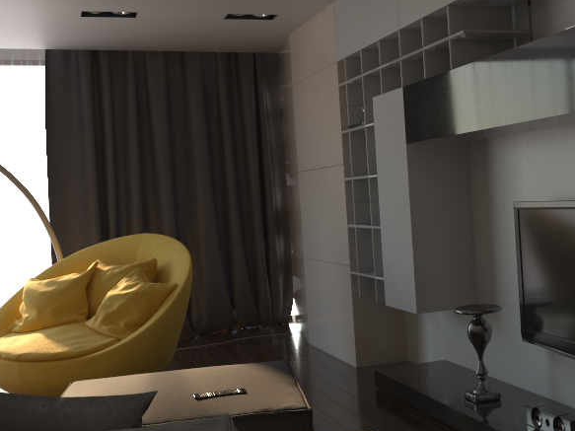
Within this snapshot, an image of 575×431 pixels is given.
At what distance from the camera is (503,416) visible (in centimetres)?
398

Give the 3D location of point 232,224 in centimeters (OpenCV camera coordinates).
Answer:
(-48, 8, 792)

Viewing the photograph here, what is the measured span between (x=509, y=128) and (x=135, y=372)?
8.87 ft

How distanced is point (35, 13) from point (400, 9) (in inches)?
100.0

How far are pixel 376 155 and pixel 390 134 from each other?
27 centimetres

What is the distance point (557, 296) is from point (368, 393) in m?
1.67

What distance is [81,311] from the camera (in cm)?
590

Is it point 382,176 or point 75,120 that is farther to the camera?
point 75,120

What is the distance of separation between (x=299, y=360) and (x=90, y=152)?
2552 mm

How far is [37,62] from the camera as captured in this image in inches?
305

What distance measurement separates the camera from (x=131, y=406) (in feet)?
7.35

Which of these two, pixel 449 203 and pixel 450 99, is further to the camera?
pixel 449 203

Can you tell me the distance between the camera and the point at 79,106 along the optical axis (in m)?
7.48

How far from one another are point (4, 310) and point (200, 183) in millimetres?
2166

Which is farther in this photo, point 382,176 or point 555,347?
point 382,176

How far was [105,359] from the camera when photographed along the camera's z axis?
5.22 meters

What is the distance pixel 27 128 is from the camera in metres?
7.71

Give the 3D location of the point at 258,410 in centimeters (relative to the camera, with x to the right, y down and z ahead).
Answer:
(-11, 75, 339)

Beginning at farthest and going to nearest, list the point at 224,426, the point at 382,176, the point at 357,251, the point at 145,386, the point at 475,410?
the point at 357,251
the point at 382,176
the point at 475,410
the point at 145,386
the point at 224,426

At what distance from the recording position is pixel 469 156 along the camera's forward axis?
4.90m

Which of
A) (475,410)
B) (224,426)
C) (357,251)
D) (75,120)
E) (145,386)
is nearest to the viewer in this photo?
(224,426)

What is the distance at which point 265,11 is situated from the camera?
6.10 meters

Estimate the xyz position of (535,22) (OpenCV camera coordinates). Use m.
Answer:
(1.21, -0.95, 4.12)
